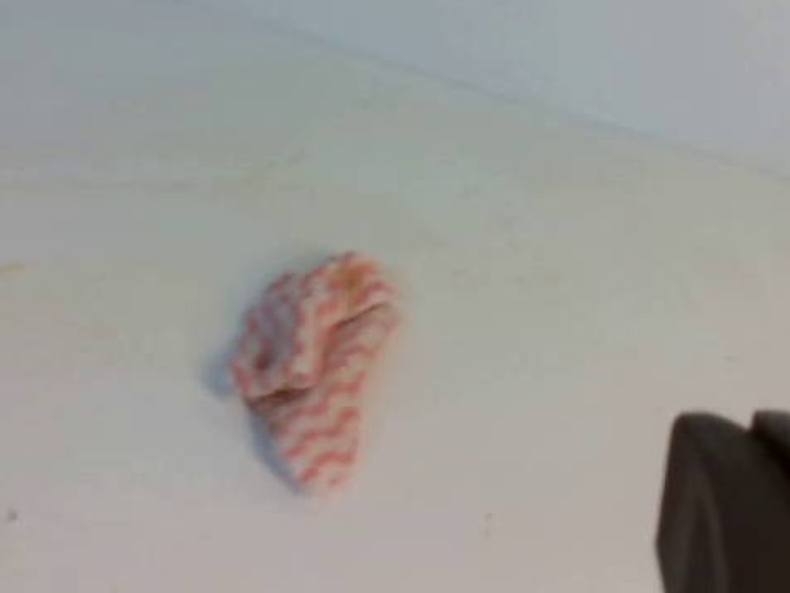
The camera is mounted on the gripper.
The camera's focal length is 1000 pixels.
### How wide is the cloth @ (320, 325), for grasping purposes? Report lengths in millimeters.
roughly 66 millimeters

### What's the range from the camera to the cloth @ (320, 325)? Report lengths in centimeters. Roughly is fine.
Depth: 49 centimeters.

